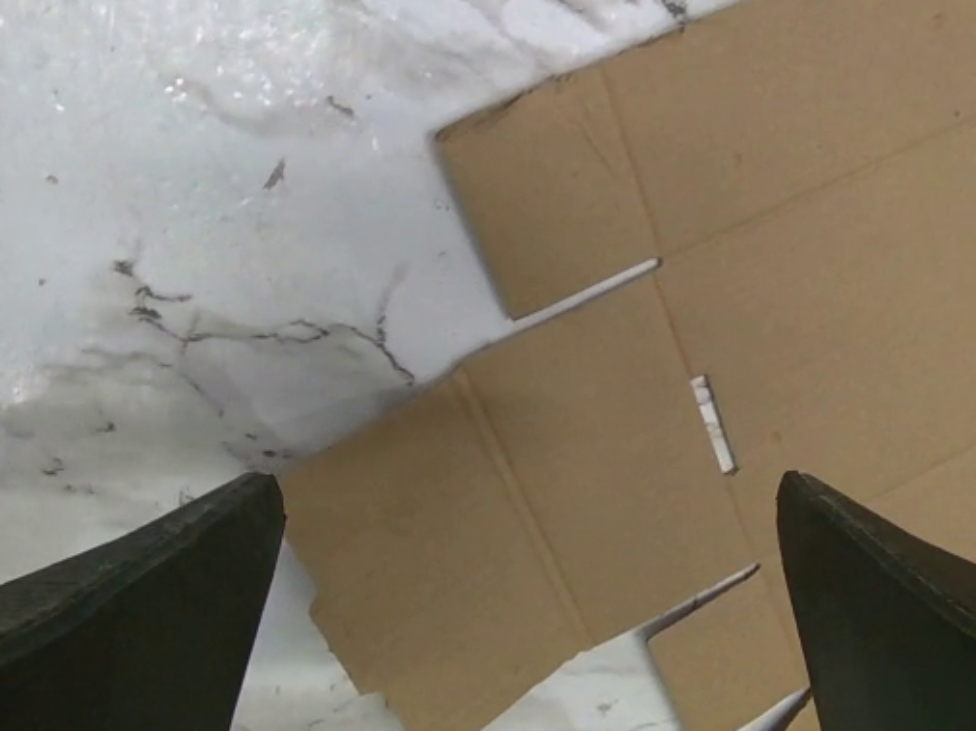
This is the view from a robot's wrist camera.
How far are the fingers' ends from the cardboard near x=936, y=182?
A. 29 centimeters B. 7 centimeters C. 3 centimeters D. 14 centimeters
D.

